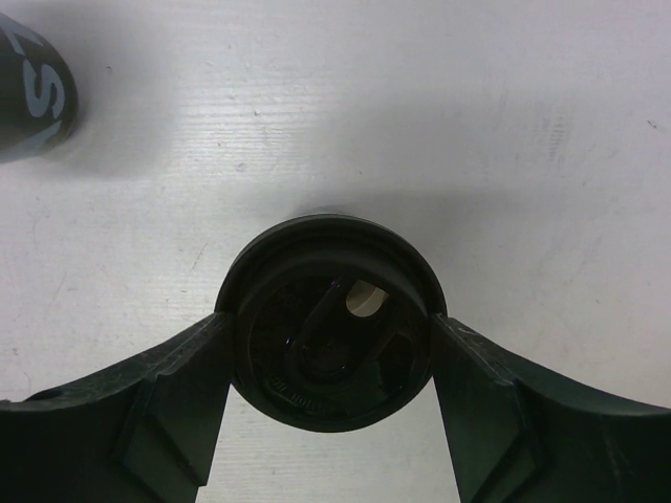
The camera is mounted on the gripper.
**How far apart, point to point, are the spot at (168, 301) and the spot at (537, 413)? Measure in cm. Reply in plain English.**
Close to 22.9 cm.

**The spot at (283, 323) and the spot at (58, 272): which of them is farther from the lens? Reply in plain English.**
Farther: the spot at (58, 272)

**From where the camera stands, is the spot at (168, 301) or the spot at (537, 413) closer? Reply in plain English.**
The spot at (537, 413), by the look of it.

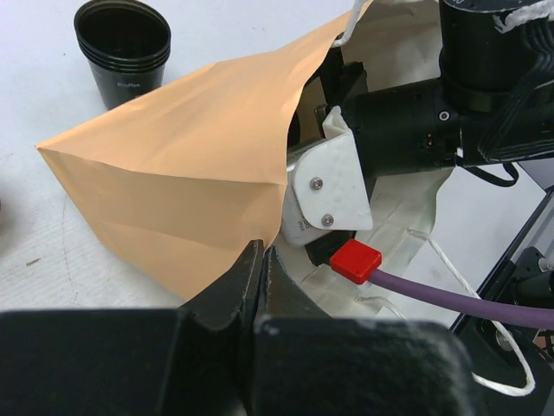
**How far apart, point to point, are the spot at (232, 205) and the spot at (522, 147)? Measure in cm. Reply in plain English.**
Close to 15.1 cm.

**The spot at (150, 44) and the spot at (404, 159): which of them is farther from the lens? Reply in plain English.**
Farther: the spot at (150, 44)

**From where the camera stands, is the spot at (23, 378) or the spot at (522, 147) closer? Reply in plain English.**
The spot at (23, 378), by the look of it.

